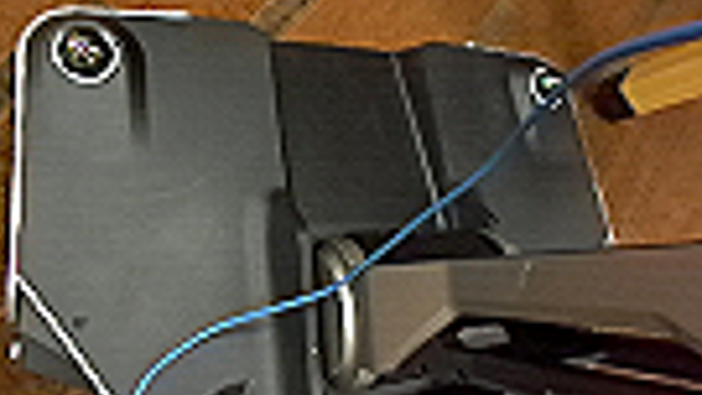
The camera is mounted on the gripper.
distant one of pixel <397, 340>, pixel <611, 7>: pixel <611, 7>
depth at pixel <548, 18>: 44 inches
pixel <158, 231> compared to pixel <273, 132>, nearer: pixel <158, 231>
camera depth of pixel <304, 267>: 15 inches
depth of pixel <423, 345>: 14 inches
